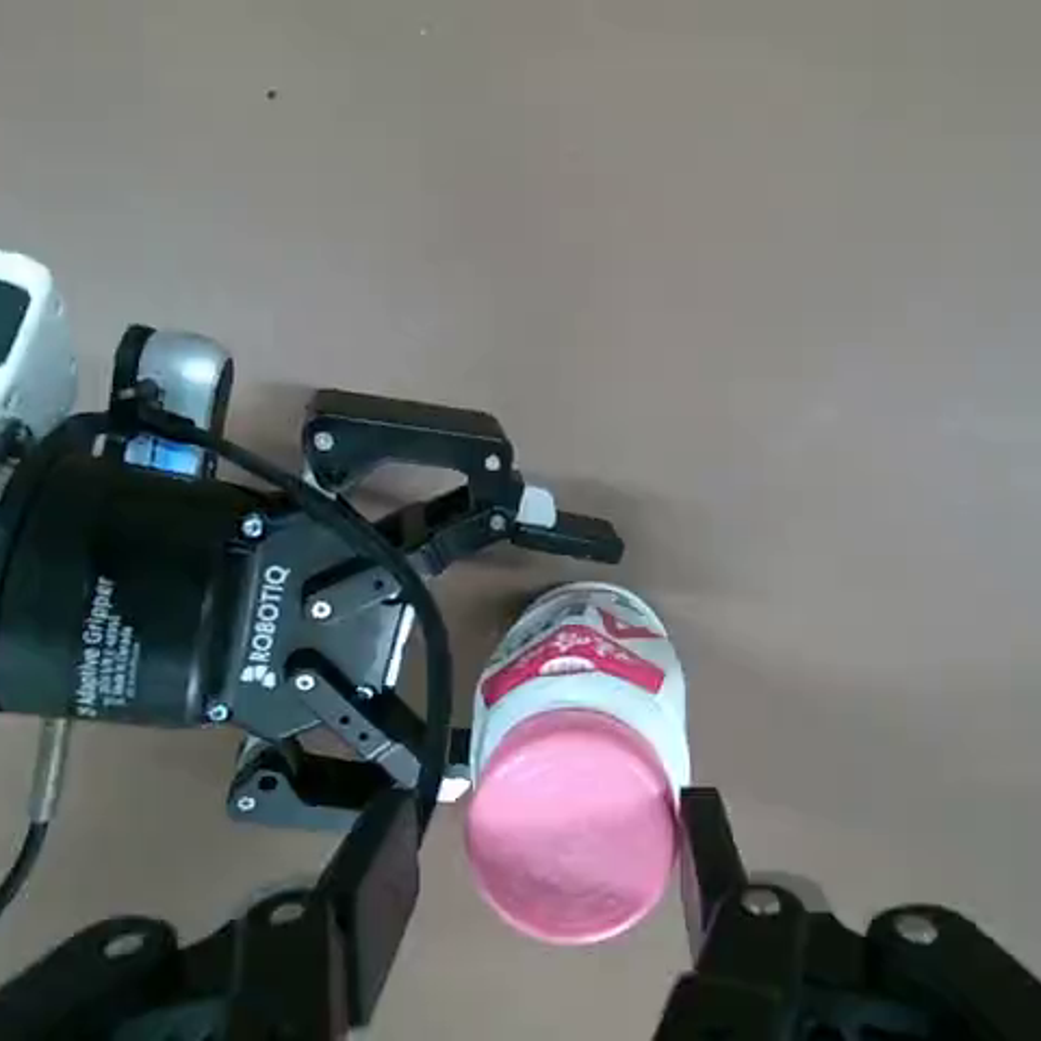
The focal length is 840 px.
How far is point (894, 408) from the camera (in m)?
0.351
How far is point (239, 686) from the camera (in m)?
0.205
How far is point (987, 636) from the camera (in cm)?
35.1
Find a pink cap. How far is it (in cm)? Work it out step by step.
Location: (573, 807)
Edges: (571, 710), (571, 942)
Size in pixels = 942 - 710 = 232 px
Physical size ≈ 3.9 cm
Distance = focal length · physical size / size in pixels = 840 · 3.9 / 232 = 14.1 cm
